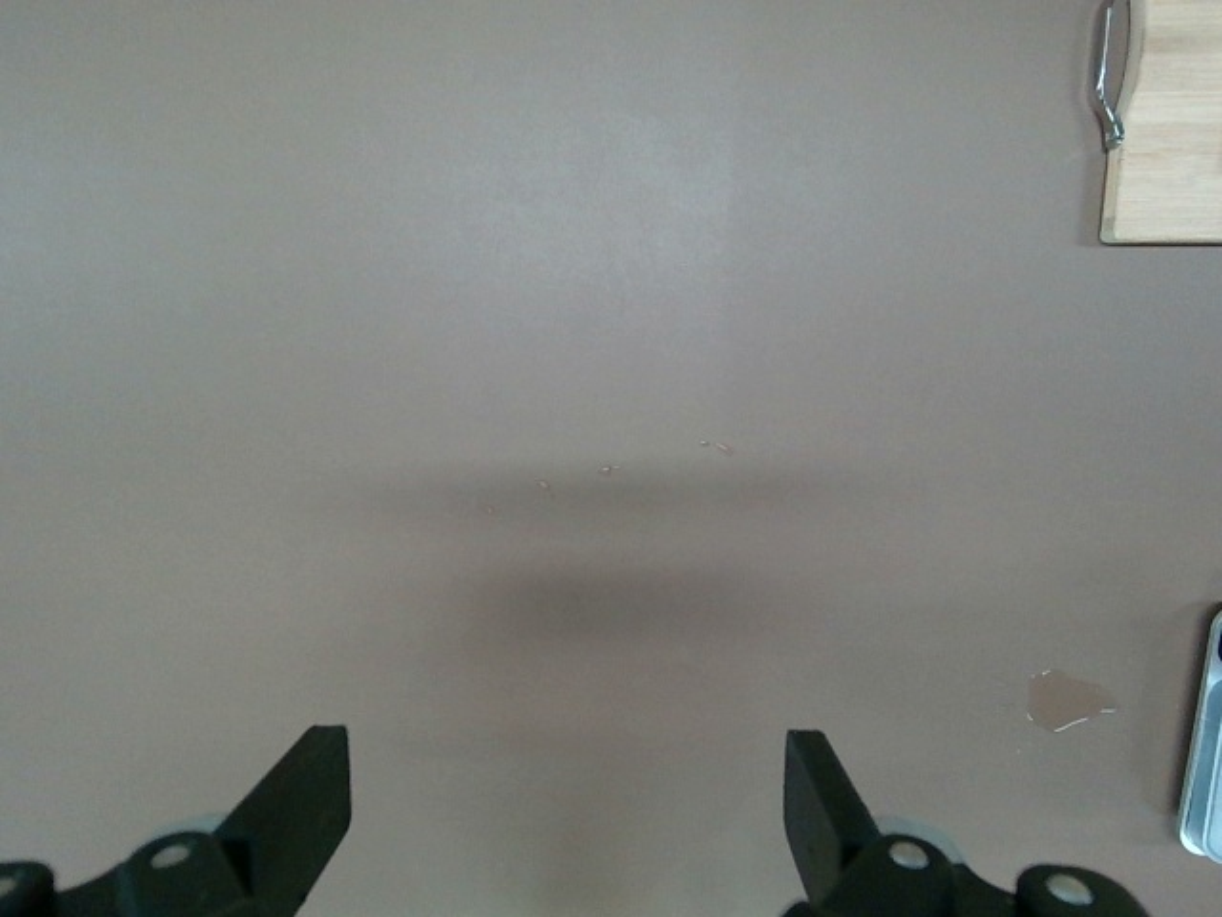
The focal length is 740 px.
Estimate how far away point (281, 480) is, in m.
0.541
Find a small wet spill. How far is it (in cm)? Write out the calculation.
Pixel: (1062, 702)
Endpoints: (1028, 702), (1116, 702)
Size in the image = 1116 - 1028 = 88 px
True size: about 6.7 cm
Distance = focal length * true size / size in the image = 740 * 6.7 / 88 = 56.3 cm
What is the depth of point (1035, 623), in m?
0.552
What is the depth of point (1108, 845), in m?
0.586
